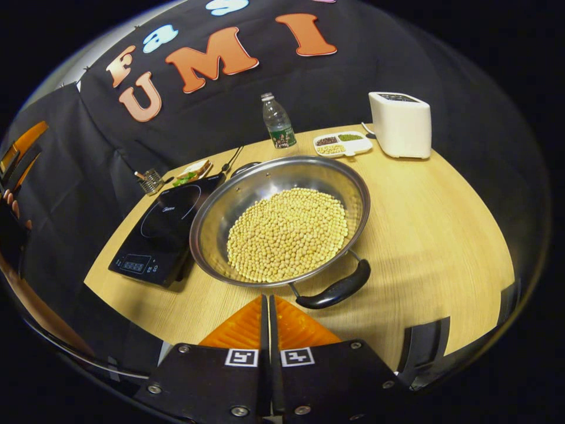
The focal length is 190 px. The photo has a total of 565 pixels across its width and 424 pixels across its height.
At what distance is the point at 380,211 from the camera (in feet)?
0.87

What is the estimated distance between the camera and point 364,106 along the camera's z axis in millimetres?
578

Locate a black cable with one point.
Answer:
[226,167]

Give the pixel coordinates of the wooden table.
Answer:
(434, 235)

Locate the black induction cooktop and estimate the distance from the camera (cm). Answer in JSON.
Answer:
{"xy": [163, 227], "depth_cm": 32.3}

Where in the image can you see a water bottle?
[278,122]

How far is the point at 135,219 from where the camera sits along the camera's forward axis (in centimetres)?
52.4

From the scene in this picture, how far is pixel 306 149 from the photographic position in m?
0.52

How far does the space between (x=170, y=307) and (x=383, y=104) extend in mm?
567

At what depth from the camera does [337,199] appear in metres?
0.27

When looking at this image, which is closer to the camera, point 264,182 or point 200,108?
point 264,182

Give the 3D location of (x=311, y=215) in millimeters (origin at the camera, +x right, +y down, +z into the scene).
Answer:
(43, 5, 273)

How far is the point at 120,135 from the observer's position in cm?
63.6

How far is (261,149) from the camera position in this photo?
62.5 cm

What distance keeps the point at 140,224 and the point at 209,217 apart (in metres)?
0.25

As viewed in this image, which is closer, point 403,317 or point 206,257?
point 403,317

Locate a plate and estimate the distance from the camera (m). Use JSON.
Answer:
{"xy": [355, 146], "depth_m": 0.417}

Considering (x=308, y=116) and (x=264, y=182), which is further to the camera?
(x=308, y=116)

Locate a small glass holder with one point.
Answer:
(150,181)

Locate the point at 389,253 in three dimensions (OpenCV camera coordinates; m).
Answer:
(0.139, 0.059, 0.208)

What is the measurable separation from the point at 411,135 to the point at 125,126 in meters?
1.17

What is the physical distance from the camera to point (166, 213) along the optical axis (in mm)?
363

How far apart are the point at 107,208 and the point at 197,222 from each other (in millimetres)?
1155
